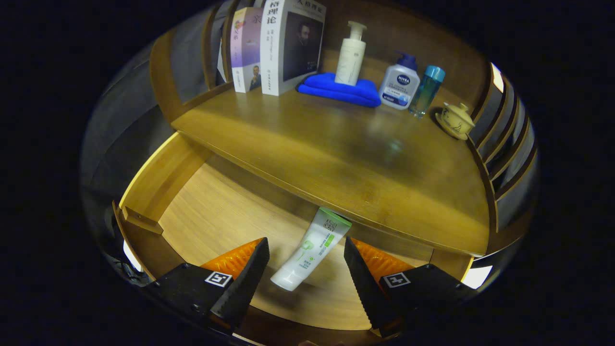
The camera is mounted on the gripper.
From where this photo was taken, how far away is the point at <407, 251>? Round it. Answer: About 21 centimetres from the camera.
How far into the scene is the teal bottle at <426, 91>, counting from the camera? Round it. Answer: The camera is 17 centimetres from the teal bottle at <426, 91>.
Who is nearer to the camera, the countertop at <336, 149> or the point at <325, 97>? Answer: The countertop at <336, 149>, it seems.
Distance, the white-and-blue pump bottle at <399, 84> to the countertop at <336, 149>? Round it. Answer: approx 19 centimetres
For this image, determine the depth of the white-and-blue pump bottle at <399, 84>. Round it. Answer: Looks like 18 centimetres.
